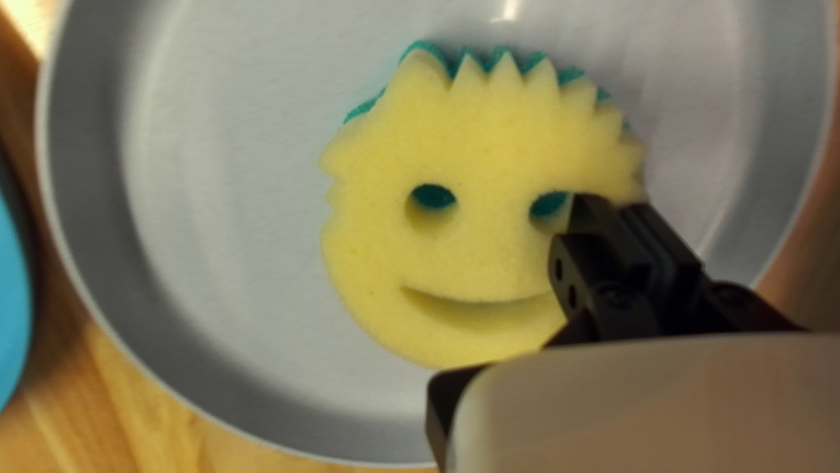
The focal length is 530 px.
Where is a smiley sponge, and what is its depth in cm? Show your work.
Pixel: (462, 158)
Opposite edges: (376, 339), (554, 68)
Size in pixels = √((554 − 376)² + (339 − 68)²) = 324 px
True size ≈ 9.5 cm
Depth = focal length × true size ÷ size in pixels = 530 × 9.5 ÷ 324 = 15.5 cm
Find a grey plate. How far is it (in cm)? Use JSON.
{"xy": [213, 68], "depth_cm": 16.6}
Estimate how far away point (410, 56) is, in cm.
13.9
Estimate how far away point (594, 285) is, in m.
0.117
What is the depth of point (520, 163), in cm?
14.4
